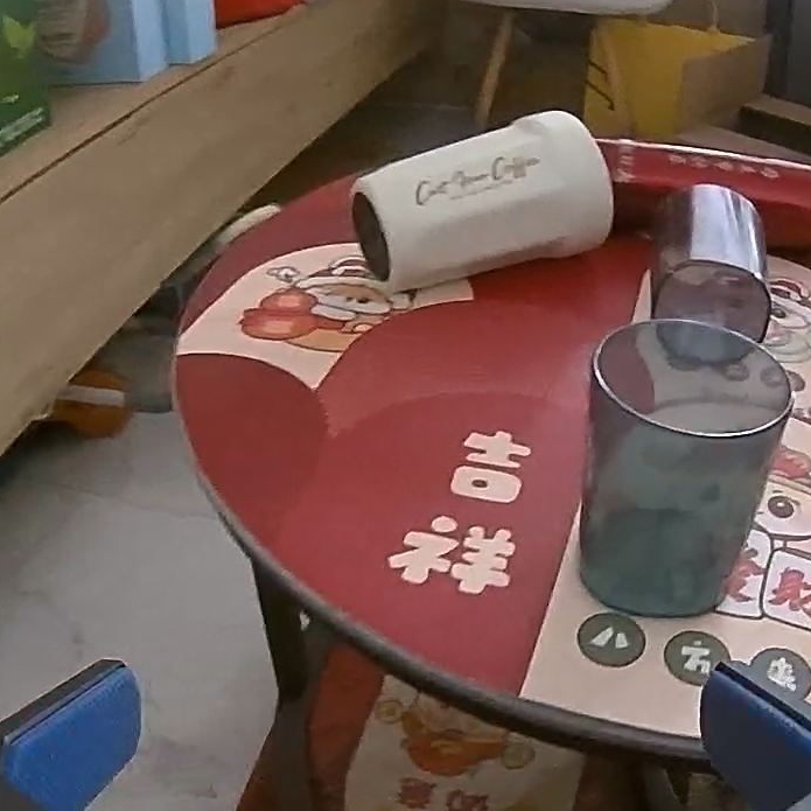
- If this photo were flipped upside down, would the smoky purple cup at x=712, y=265 appear above the grey-blue translucent cup at x=677, y=469?
a. no
b. yes
- a
- Which side edge of the image is the grey-blue translucent cup at x=677, y=469 close to, left or right?
a. left
b. right
- b
- After a quarter turn to the left, which edge would the smoky purple cup at x=712, y=265 be closer to, the bottom or top?
a. top
b. bottom
- a
- If you scatter-plot the objects' pixel coordinates on matplotlib's default y-up axes without inverting them, which of the grey-blue translucent cup at x=677, y=469 or the smoky purple cup at x=712, y=265 is plotted lower?
a. the grey-blue translucent cup
b. the smoky purple cup
- b
- If the smoky purple cup at x=712, y=265 and the grey-blue translucent cup at x=677, y=469 swapped places, would the smoky purple cup at x=712, y=265 look smaller to the camera afterward?
a. yes
b. no
- b
